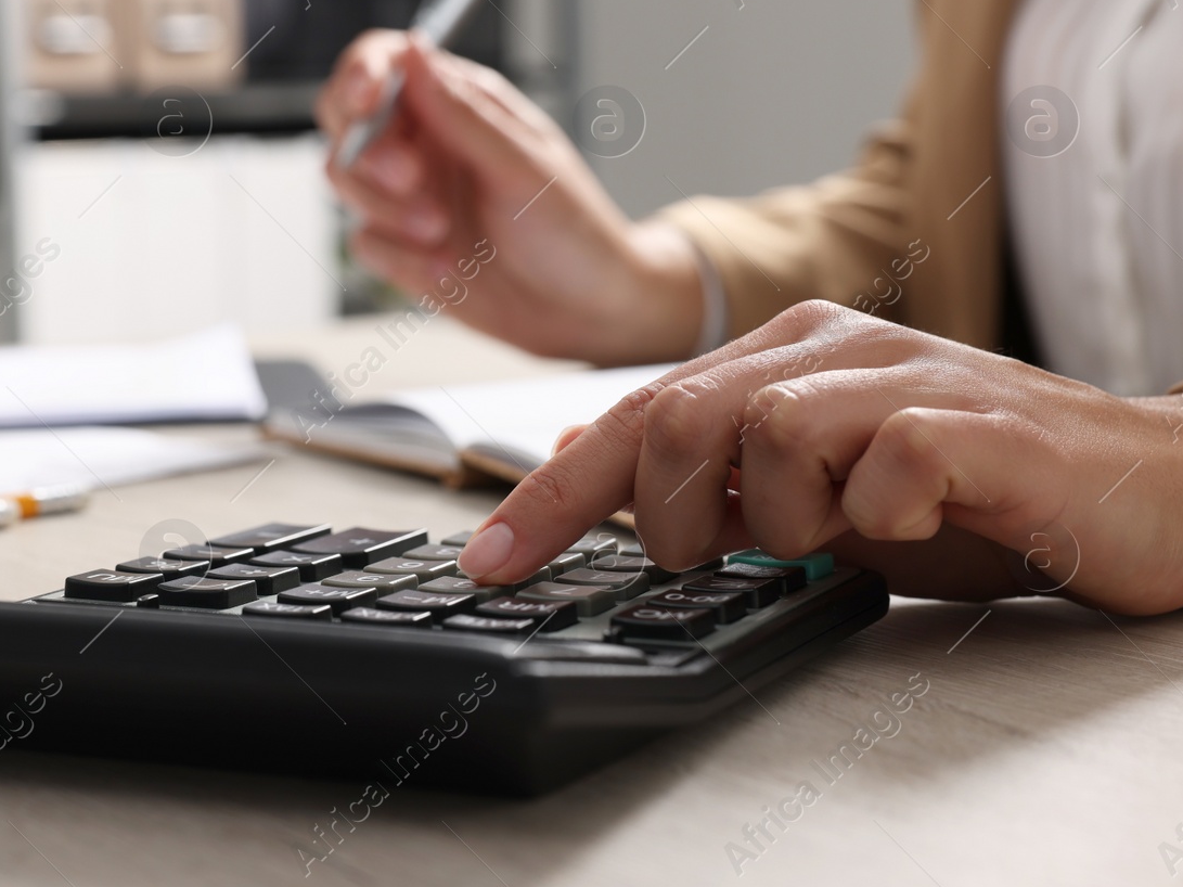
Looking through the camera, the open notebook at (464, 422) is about 68 centimetres away.
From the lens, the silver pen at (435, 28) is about 86 centimetres away.
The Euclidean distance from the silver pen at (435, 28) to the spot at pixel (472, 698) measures 47 centimetres.
